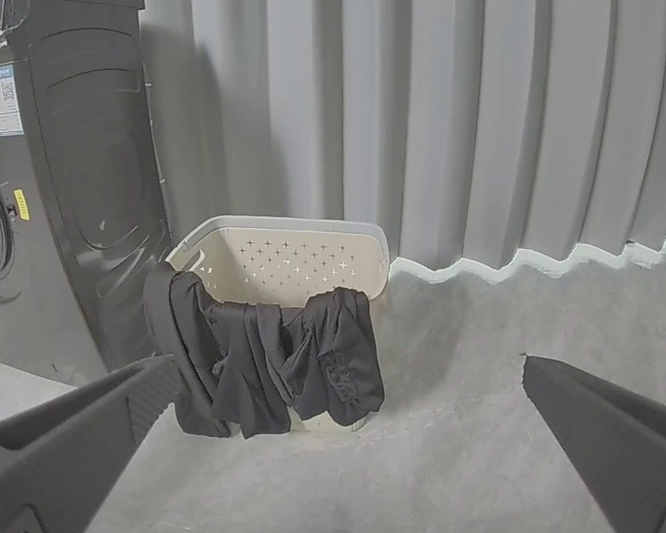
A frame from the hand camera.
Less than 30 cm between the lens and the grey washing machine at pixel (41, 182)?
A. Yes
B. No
B. No

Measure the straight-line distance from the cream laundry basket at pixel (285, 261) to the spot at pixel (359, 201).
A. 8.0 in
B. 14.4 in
B. 14.4 in

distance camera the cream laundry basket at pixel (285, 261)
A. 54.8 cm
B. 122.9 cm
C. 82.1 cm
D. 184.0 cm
C. 82.1 cm

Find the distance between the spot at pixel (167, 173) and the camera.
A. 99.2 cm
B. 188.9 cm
A. 99.2 cm

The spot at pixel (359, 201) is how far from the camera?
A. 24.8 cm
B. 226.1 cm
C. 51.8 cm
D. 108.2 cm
D. 108.2 cm

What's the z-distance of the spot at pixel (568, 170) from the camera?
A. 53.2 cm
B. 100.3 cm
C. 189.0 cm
B. 100.3 cm

